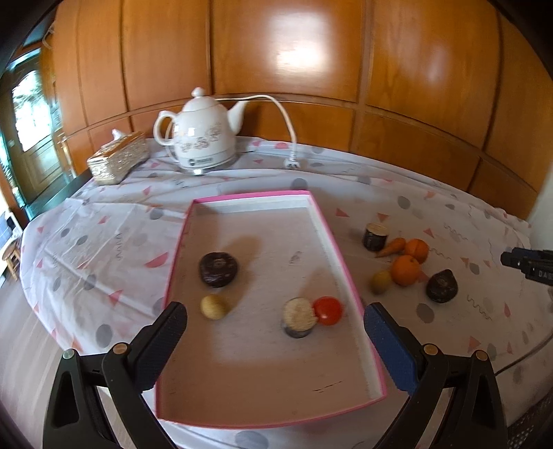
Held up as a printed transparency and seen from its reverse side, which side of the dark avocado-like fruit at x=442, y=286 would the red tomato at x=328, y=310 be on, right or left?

right

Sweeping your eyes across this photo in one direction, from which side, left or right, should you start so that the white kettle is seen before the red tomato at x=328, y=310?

left

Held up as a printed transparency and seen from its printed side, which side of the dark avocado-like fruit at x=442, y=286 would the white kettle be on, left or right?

left

